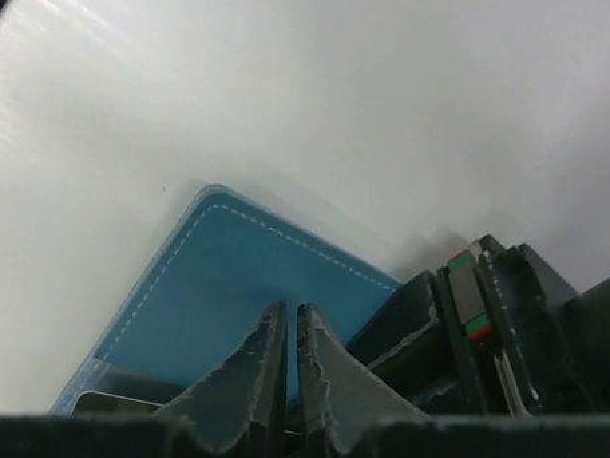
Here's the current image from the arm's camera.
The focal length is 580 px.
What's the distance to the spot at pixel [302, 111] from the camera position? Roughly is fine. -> The spot at pixel [302, 111] sits about 154 millimetres away.
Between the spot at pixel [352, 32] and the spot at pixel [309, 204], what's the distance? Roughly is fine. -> Close to 47 millimetres.
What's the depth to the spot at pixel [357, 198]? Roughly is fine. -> Depth: 169 millimetres.
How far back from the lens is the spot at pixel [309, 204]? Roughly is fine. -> Estimated at 165 millimetres.
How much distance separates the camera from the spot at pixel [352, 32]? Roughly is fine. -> Around 151 millimetres.
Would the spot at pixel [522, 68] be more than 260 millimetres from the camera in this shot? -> No
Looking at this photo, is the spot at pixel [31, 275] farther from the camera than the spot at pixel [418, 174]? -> No
